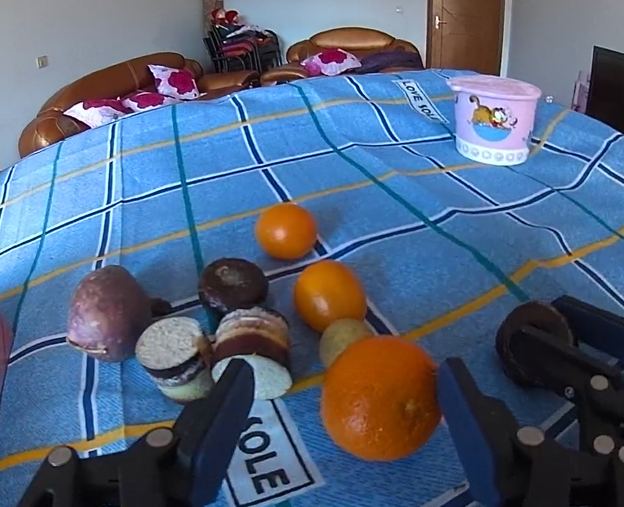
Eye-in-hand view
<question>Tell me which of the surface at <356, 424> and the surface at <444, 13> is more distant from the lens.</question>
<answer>the surface at <444, 13></answer>
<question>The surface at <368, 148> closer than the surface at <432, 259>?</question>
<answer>no</answer>
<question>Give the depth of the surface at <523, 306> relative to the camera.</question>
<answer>14.2 centimetres</answer>
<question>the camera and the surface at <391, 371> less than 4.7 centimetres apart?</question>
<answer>no</answer>
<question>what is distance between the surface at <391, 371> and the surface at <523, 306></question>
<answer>8.0 centimetres</answer>
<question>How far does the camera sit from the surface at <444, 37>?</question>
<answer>338.7 centimetres</answer>
